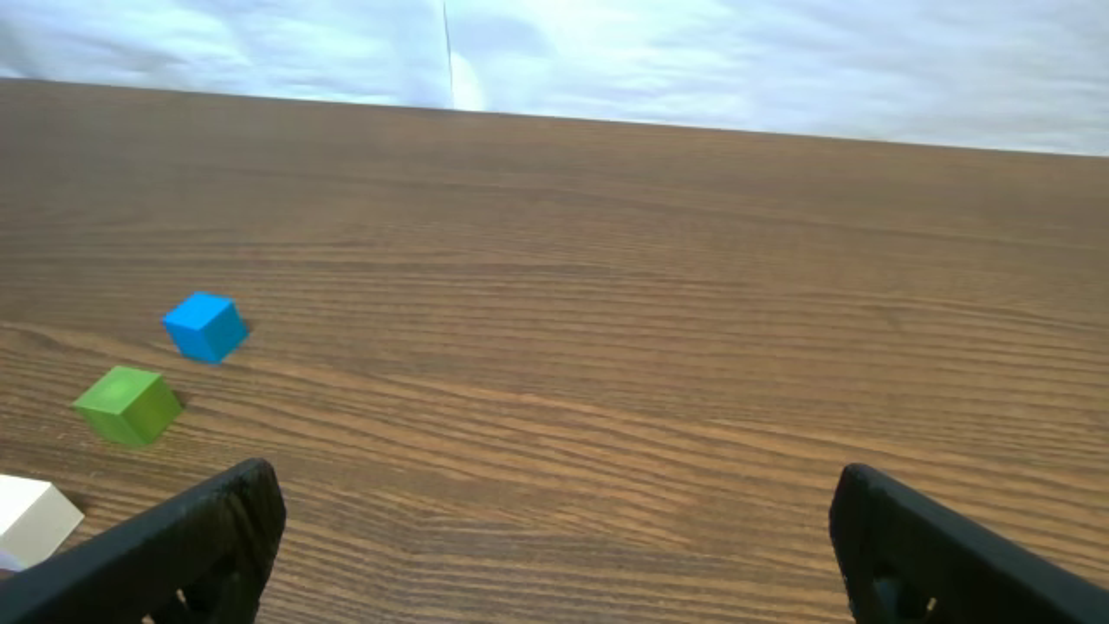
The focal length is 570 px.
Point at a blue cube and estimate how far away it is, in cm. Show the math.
Pixel: (205, 328)
Edges: (186, 300), (228, 355)
Apparent size = √((228 - 186)² + (355 - 300)²) = 69 px
Real size ≈ 3.8 cm
Depth = focal length × real size / apparent size = 570 × 3.8 / 69 = 31.4 cm
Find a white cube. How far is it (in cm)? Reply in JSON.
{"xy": [40, 517], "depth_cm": 22.4}
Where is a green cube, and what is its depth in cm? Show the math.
Pixel: (129, 406)
Edges: (100, 435), (160, 375)
Apparent size = √((160 - 100)² + (435 - 375)²) = 85 px
Real size ≈ 4.0 cm
Depth = focal length × real size / apparent size = 570 × 4.0 / 85 = 26.8 cm
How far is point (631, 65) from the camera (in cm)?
53.8
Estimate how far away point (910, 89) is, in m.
0.505
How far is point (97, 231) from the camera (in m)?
0.421
